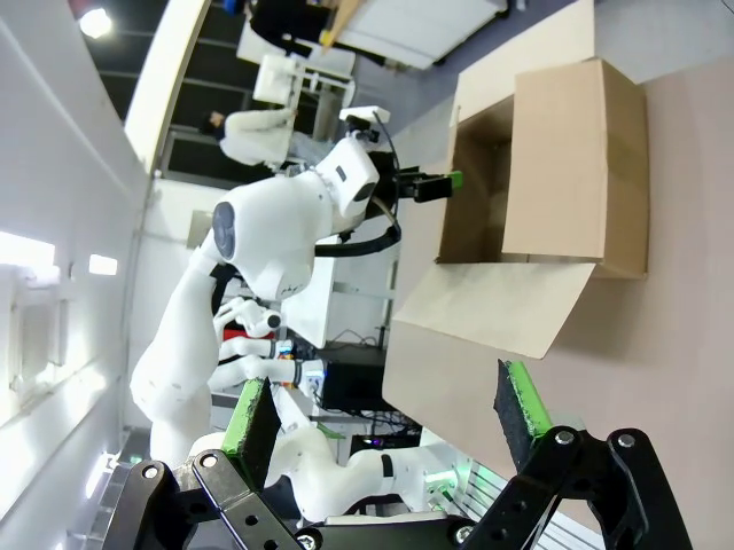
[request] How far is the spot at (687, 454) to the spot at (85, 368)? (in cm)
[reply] 422.4 cm or so.
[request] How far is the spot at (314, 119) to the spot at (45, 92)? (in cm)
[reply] 373.1 cm or so.
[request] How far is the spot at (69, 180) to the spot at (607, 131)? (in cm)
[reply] 339.1 cm or so.
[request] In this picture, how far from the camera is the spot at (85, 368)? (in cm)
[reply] Its depth is about 325.0 cm.
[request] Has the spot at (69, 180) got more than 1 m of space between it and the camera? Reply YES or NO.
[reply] YES
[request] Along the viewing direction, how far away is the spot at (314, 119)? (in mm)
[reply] Approximately 5206 mm.
